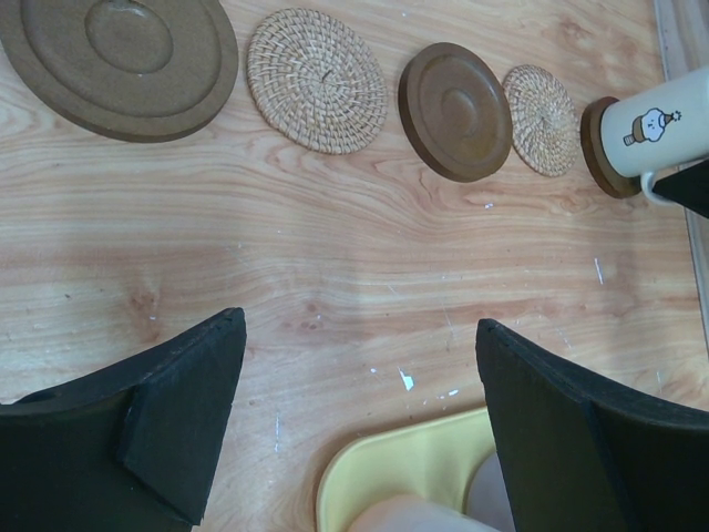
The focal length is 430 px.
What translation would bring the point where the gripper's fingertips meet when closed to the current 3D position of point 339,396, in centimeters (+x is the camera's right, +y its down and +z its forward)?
(-1.3, 5.9, 11.5)

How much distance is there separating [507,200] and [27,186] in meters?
0.327

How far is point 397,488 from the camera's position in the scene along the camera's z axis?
0.892ft

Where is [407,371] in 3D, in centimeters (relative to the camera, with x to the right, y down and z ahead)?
(3.1, 6.9, 29.2)

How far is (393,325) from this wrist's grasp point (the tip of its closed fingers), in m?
0.145

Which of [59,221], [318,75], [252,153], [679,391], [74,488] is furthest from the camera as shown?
[679,391]

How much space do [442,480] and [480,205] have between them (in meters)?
0.207

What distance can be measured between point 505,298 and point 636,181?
0.244 metres

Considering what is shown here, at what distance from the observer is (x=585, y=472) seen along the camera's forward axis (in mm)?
76

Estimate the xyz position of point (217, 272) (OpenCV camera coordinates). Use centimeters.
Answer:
(-7.9, 0.1, 23.6)

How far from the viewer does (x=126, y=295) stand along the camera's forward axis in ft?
0.697

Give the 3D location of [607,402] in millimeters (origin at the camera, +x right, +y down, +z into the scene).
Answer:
(44, 24, 76)

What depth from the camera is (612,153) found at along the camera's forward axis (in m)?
0.435

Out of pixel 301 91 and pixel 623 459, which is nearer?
pixel 623 459

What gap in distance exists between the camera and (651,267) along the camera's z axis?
479 millimetres

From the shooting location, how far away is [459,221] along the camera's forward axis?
0.334 meters

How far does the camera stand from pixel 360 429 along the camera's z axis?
0.882 feet

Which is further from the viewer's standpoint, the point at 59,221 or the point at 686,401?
the point at 686,401

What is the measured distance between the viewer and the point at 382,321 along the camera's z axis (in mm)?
287

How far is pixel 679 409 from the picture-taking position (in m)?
0.075

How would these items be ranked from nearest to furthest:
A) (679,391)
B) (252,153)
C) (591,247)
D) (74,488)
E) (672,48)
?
1. (74,488)
2. (252,153)
3. (591,247)
4. (679,391)
5. (672,48)

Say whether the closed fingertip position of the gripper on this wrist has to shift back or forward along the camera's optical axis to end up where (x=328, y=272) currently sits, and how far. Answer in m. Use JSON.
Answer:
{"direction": "forward", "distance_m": 0.122}

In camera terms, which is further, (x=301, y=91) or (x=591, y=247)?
(x=591, y=247)

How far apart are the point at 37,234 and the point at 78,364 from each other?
63 mm

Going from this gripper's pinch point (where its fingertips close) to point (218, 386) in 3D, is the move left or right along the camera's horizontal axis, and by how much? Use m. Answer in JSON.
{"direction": "left", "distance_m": 0.040}

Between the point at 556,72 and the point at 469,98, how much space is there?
15.1cm

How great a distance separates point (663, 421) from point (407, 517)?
20.5 centimetres
